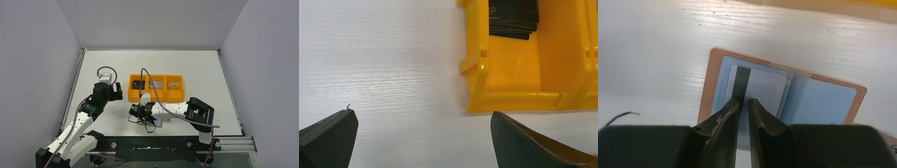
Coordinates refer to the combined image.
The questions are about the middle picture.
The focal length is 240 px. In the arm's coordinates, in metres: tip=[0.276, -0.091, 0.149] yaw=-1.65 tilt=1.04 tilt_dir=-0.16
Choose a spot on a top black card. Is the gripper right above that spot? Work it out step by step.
Top black card: at (513, 2)
Spot straight below the gripper: (410, 119)
Gap right in the picture ≈ 0.128 m
Gap up in the picture ≈ 0.150 m
Picture right, in the arm's axes = (cos(yaw), sin(yaw)) = (cos(-1.65), sin(-1.65)) = (-0.079, -0.997)
Picture up, in the arm's axes = (-sin(yaw), cos(yaw)) = (0.997, -0.079)
Move = gap right · picture right + gap up · picture up = 0.128 · (-0.079, -0.997) + 0.150 · (0.997, -0.079) = (0.139, -0.139) m
Goal = tip + move = (0.276, -0.091) + (0.139, -0.139) = (0.415, -0.230) m
Distance to move = √(0.139² + (-0.139)²) = 0.197 m
Lined up (within 0.02 m)? 0.197 ≥ 0.02, so no
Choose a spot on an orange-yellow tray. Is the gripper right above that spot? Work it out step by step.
Orange-yellow tray: at (481, 57)
Spot straight below the gripper: (410, 119)
Gap right in the picture ≈ 0.061 m
Gap up in the picture ≈ 0.057 m
Picture right, in the arm's axes = (cos(yaw), sin(yaw)) = (cos(-1.65), sin(-1.65)) = (-0.079, -0.997)
Picture up, in the arm's axes = (-sin(yaw), cos(yaw)) = (0.997, -0.079)
Move = gap right · picture right + gap up · picture up = 0.061 · (-0.079, -0.997) + 0.057 · (0.997, -0.079) = (0.052, -0.065) m
Goal = tip + move = (0.276, -0.091) + (0.052, -0.065) = (0.328, -0.156) m
Distance to move = √(0.052² + (-0.065)²) = 0.083 m
Lined up (within 0.02 m)? 0.083 ≥ 0.02, so no
